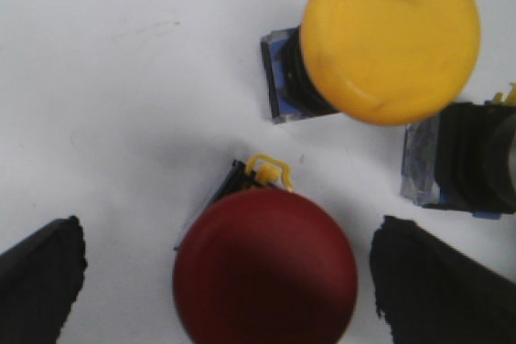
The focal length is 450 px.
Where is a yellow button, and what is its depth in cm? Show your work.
Location: (391, 23)
Edges: (301, 35), (479, 35)
Size in the image = 479 - 301 = 178 px
Real size: about 3.8 cm
Distance from the camera = focal length * real size / size in the image = 450 * 3.8 / 178 = 9.6 cm
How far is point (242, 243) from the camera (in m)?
0.092
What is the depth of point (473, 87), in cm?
17.6
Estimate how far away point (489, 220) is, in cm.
17.6
